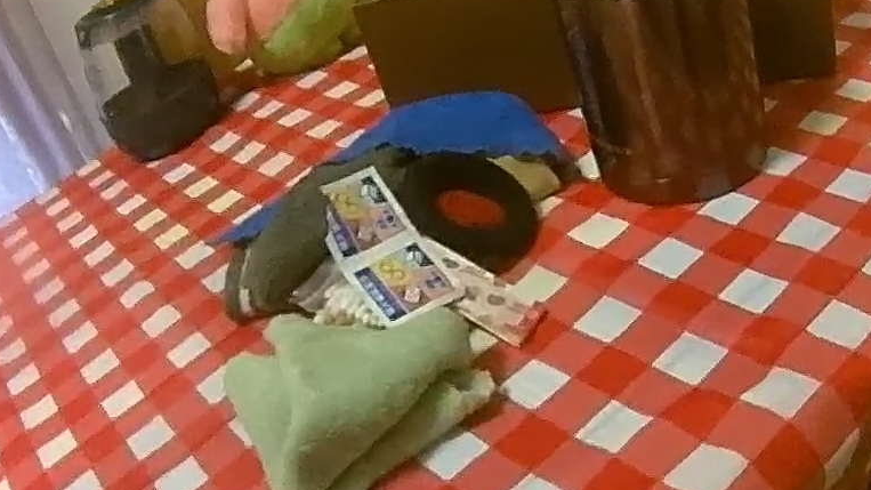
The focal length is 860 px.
width across the green cloth at (336, 407) - 0.12 meters
farthest of the green cloth at (336, 407) and the blue cloth at (488, 122) - The blue cloth
